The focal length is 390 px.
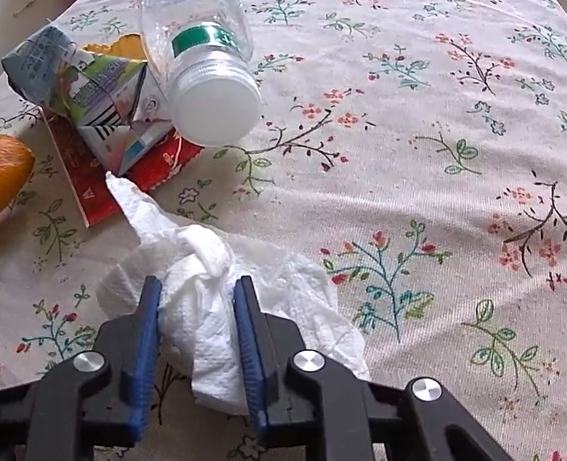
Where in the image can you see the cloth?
(450, 102)

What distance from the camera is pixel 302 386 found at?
3.03 inches

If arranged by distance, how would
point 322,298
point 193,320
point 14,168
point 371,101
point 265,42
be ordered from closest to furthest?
point 193,320, point 322,298, point 14,168, point 371,101, point 265,42

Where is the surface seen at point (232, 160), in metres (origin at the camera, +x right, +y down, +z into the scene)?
(-0.024, -0.032, 0.177)

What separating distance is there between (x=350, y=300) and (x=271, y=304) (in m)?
0.03

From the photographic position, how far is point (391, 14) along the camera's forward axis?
0.23 m

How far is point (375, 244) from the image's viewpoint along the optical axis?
0.14 m

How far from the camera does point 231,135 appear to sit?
0.542ft

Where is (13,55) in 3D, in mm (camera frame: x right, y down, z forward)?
(-163, -109, 177)

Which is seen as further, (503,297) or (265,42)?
(265,42)

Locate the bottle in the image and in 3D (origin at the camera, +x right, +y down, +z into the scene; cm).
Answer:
(199, 44), at (-3.5, -8.2, 15.4)

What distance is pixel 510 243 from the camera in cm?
13.5

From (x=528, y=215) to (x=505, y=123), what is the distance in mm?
56

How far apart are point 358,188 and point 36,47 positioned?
0.644 feet

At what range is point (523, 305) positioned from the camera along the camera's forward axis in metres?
0.12

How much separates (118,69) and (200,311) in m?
0.11

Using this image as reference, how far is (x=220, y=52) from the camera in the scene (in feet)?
0.49

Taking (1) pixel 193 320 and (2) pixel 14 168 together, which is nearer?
(1) pixel 193 320

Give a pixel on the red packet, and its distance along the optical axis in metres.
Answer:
[87, 176], 0.180 metres

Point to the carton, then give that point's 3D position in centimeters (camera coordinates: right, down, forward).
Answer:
[87, 88], at (-8.2, -6.0, 14.0)

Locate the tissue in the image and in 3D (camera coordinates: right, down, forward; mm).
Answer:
[199, 295], at (-25, 20, 113)

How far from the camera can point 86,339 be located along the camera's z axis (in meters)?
0.13
